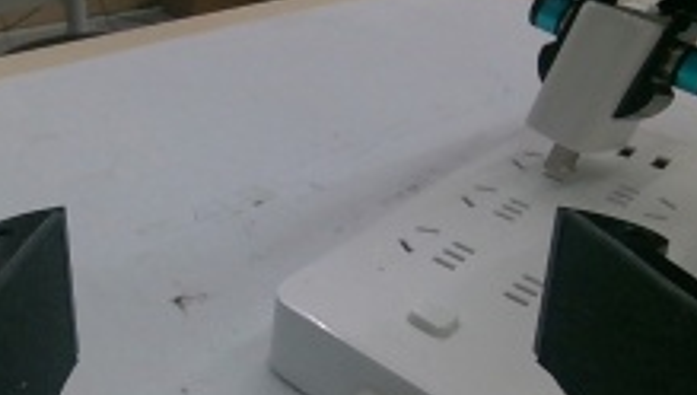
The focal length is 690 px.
Q: Out of pixel (628, 387) and pixel (542, 183), which one is the farther away? Format: JSON
A: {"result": "pixel (542, 183)"}
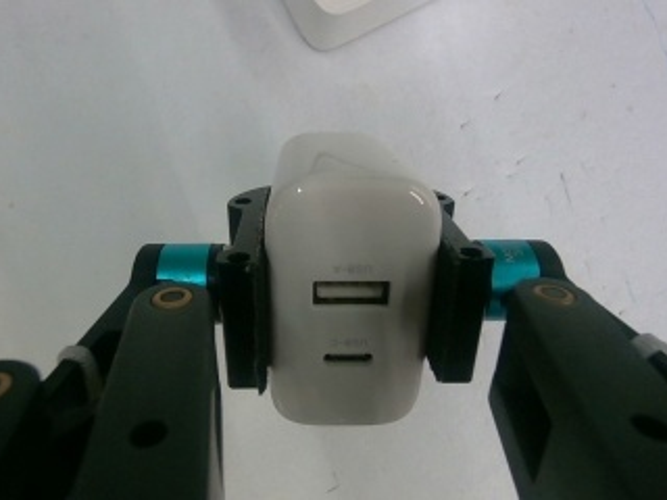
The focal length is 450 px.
Q: Out of pixel (624, 334) and pixel (434, 36), which one is the farther away? Format: JSON
A: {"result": "pixel (434, 36)"}
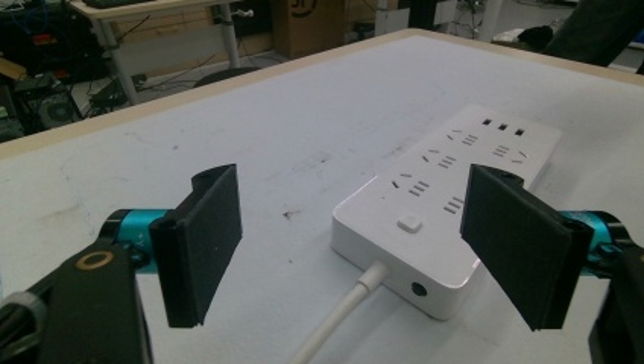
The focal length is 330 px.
Q: Out of pixel (216, 90) and pixel (119, 269), which one is the farther away? Format: JSON
A: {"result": "pixel (216, 90)"}
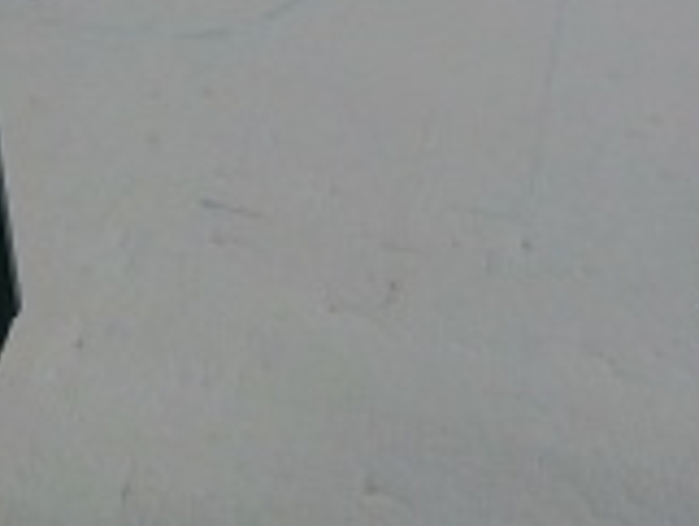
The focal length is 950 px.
Q: Out of pixel (649, 510) and pixel (284, 210), which one is the farther away? Format: JSON
A: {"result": "pixel (284, 210)"}
